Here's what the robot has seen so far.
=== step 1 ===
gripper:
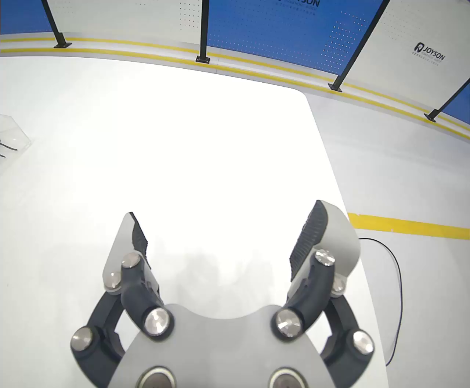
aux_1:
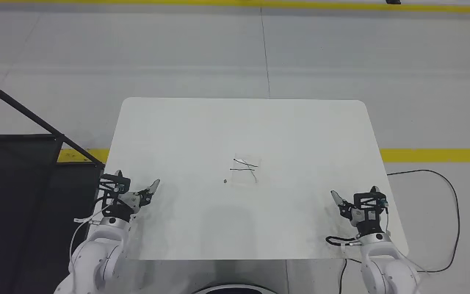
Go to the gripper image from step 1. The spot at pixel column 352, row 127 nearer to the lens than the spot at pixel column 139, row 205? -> no
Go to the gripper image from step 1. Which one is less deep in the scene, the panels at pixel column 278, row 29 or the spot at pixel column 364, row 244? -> spot at pixel column 364, row 244
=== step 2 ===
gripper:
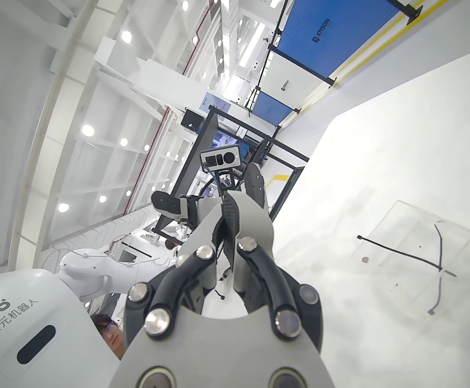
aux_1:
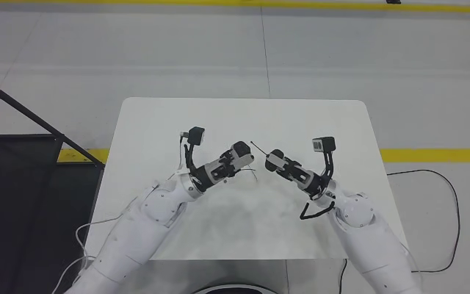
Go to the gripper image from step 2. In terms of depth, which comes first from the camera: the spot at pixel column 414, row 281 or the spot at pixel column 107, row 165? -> spot at pixel column 414, row 281
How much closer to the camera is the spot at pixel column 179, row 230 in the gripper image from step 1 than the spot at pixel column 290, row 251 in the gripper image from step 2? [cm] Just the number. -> 26.7
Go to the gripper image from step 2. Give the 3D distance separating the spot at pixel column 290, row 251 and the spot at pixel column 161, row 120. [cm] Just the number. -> 467.3
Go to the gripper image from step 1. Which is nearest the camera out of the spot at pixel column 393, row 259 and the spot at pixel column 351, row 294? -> spot at pixel column 351, row 294
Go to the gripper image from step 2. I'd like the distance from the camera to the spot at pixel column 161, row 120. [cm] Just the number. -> 432.6
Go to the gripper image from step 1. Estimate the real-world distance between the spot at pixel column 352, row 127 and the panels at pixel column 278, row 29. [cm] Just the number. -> 112.0
